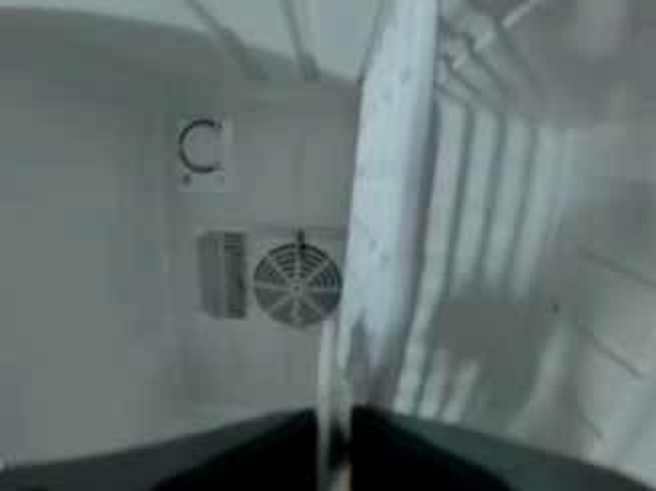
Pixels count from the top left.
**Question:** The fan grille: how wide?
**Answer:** Around 3 inches, I'd say.

